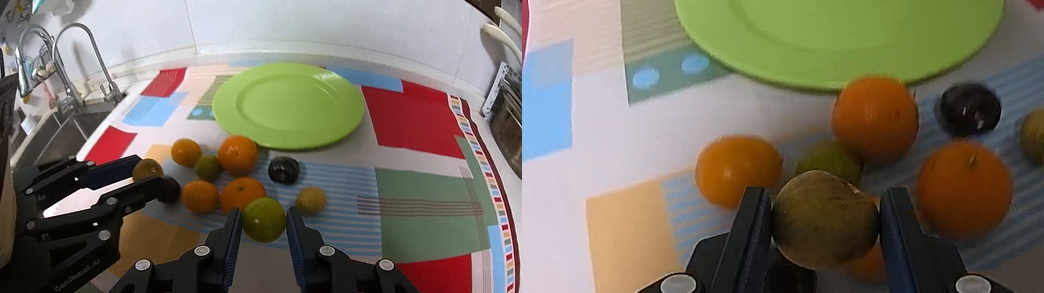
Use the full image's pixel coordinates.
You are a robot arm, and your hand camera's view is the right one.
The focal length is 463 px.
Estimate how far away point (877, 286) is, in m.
0.175
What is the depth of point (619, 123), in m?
0.239
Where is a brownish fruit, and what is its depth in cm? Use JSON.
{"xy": [825, 217], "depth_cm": 10.8}
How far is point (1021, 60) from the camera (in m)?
0.271
